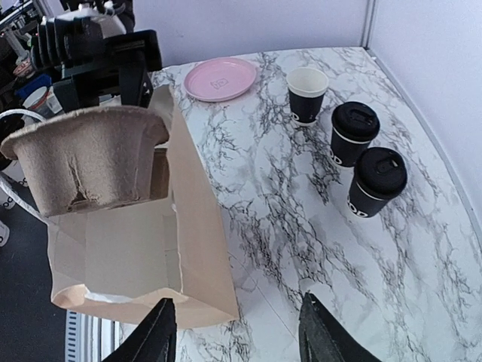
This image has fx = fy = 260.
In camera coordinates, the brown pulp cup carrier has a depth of 106 millimetres.
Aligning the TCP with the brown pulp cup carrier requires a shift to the left.
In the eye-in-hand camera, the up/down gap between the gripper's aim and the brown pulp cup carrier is 49 millimetres up.
